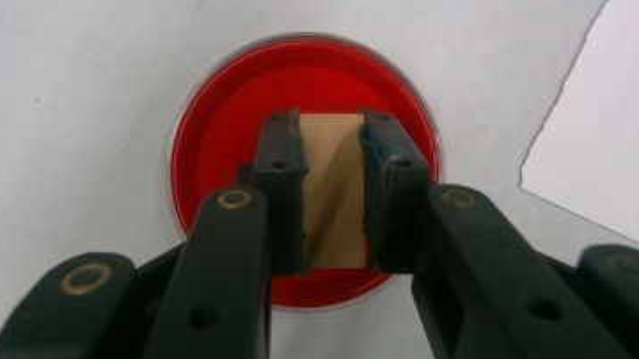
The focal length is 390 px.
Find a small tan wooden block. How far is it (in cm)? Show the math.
Position in the image: (334, 180)
Endpoints: (331, 114), (333, 267)
Apparent size = sqrt((333 - 331)^2 + (267 - 114)^2) = 153 px
Real size: about 3.7 cm
Depth = focal length * real size / apparent size = 390 * 3.7 / 153 = 9.4 cm
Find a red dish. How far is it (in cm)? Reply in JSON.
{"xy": [311, 73], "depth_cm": 10.8}
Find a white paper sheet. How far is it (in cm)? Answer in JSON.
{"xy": [604, 162], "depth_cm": 11.8}
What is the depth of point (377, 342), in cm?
12.2
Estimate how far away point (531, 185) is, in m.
0.12
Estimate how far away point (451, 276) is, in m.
0.06
